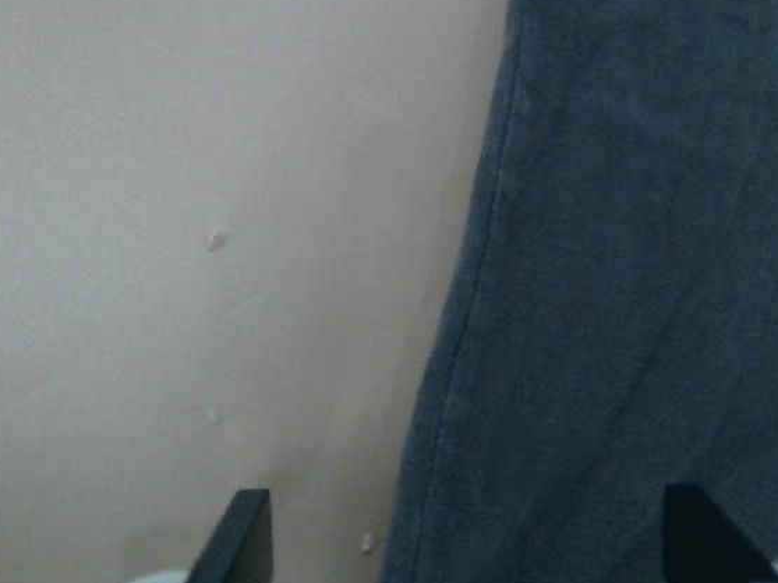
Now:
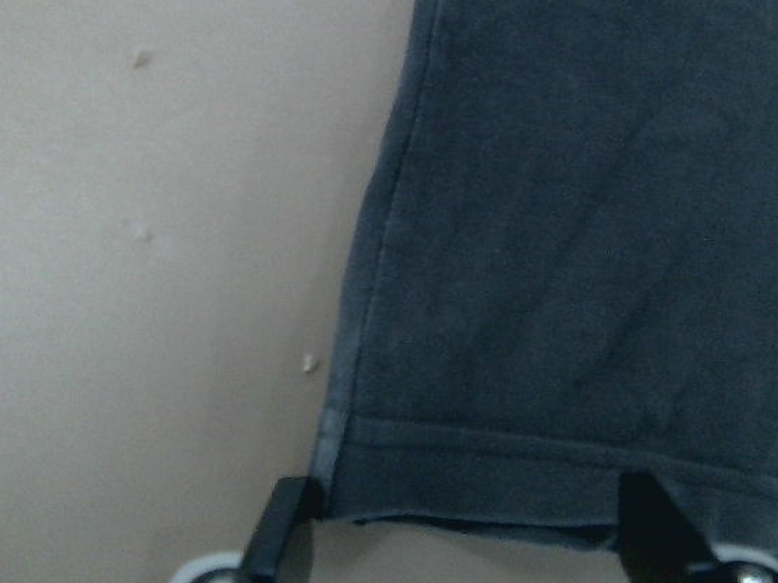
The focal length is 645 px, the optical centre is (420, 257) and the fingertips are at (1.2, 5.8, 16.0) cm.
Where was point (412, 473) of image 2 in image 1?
out of view
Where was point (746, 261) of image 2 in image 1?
out of view
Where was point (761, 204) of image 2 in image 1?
out of view
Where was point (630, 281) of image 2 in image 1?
[682, 445]
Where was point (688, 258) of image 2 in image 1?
[738, 419]
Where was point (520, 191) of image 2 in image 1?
[575, 359]
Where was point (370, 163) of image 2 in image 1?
[430, 338]
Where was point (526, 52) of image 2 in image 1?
[582, 217]
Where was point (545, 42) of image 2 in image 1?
[601, 206]
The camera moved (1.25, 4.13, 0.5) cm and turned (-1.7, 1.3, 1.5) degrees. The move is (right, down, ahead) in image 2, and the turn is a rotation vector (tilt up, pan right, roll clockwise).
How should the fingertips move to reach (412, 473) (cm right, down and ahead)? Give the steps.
Match in image 1: out of view, so can't triangulate
Estimated depth ~ 16.0 cm
Right of the camera = (x - centre x) * depth / focal length = (412 - 420) * 16.0 / 645 = -0.2 cm
Down from the camera = (y - centre y) * depth / focal length = (473 - 257) * 16.0 / 645 = 5.4 cm
From the fingertips = (right, down, depth) - fingertips = (-0.2, 5.4, 16.0) - (1.2, 5.8, 16.0) = (-1.4, -0.4, 0.0) cm
Between the fingers? yes
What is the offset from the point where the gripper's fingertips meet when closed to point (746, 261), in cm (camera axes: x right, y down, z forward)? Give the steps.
Match in image 1: out of view, so can't triangulate
Estimated depth ~ 20.5 cm
Right of the camera = (x - centre x) * depth / focal length = (746 - 420) * 20.5 / 645 = 10.4 cm
Down from the camera = (y - centre y) * depth / focal length = (261 - 257) * 20.5 / 645 = 0.1 cm
From the fingertips = (right, down, depth) - fingertips = (10.4, 0.1, 20.5) - (1.2, 5.8, 16.0) = (9.2, -5.7, 4.5) cm
Between the fingers? no
